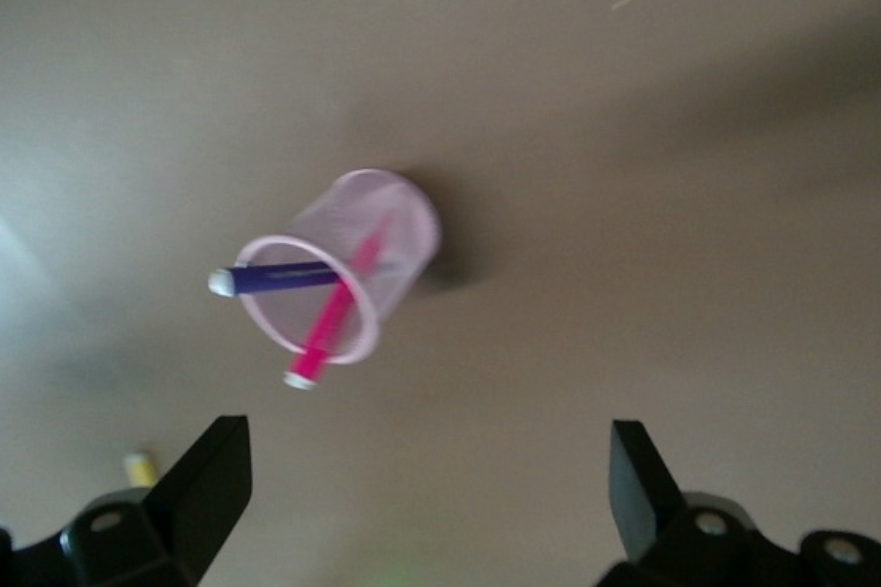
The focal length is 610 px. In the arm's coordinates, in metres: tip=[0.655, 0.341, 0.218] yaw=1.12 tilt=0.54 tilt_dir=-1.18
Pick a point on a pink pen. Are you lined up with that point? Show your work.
Pink pen: pixel (321, 341)
Going straight down, the gripper lands at: (595, 143)
Offset right in the image ≈ -0.129 m
Offset up in the image ≈ -0.103 m
Image right, in the arm's axes = (cos(yaw), sin(yaw)) = (cos(1.12), sin(1.12)) = (0.436, 0.900)
Image up, in the arm's axes = (-sin(yaw), cos(yaw)) = (-0.900, 0.436)
Move = offset right × image right + offset up × image up = -0.129 × (0.436, 0.900) + (-0.103) × (-0.900, 0.436) = (0.036, -0.161) m
Target = tip + move = (0.655, 0.341) + (0.036, -0.161) = (0.691, 0.180) m
Length of the move = √(0.036² + (-0.161)²) = 0.165 m
Lined up (within 0.02 m)? 0.165 ≥ 0.02, so no
